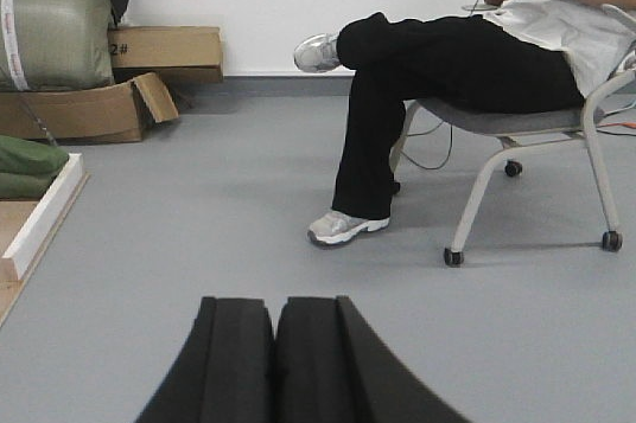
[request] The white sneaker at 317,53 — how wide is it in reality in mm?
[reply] Approximately 126 mm
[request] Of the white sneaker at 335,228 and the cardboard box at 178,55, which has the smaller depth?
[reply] The white sneaker
